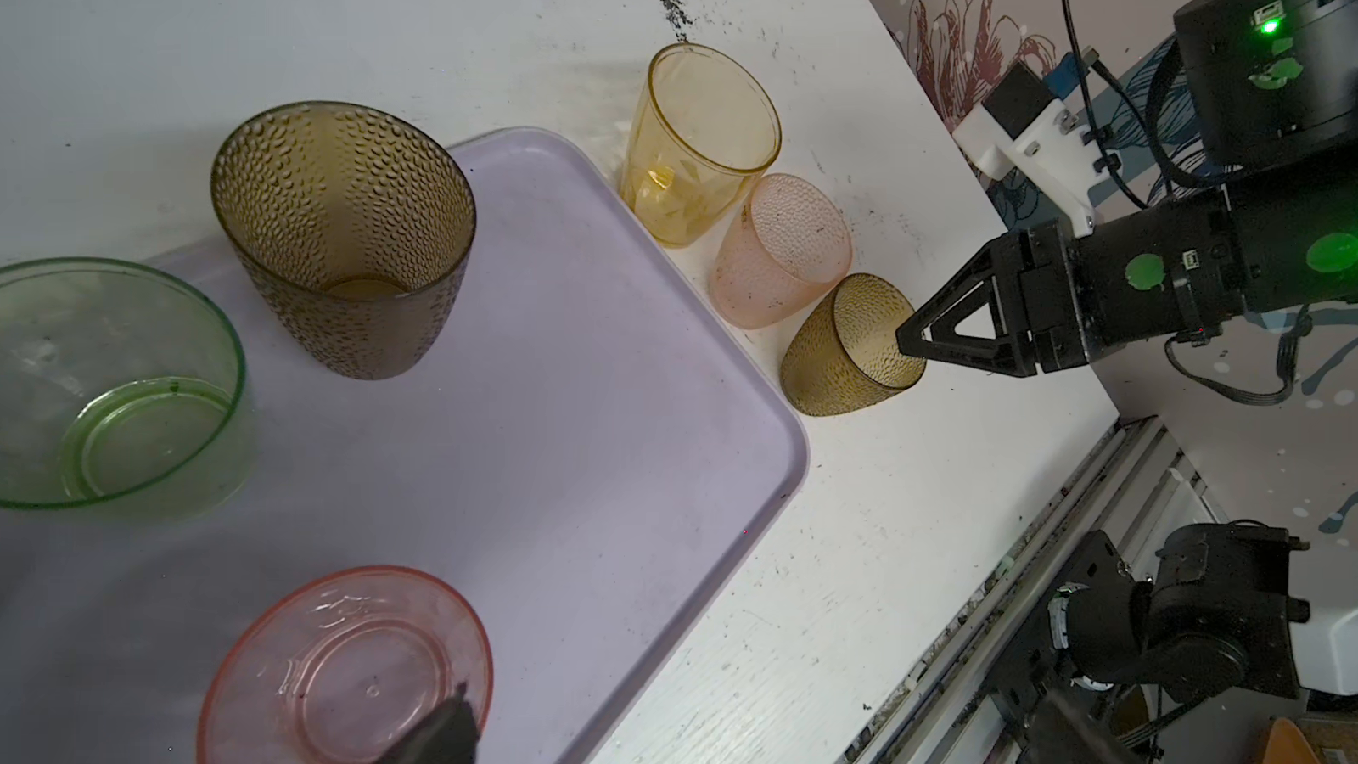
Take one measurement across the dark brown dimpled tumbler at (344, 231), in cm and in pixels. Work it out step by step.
True size ~ 8.1 cm
Edges: (261, 294), (448, 154)
Size in pixels = sqrt((448 - 261)**2 + (294 - 154)**2) = 234 px
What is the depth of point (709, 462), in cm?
34.4
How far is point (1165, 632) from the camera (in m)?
0.350
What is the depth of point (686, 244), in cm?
38.5
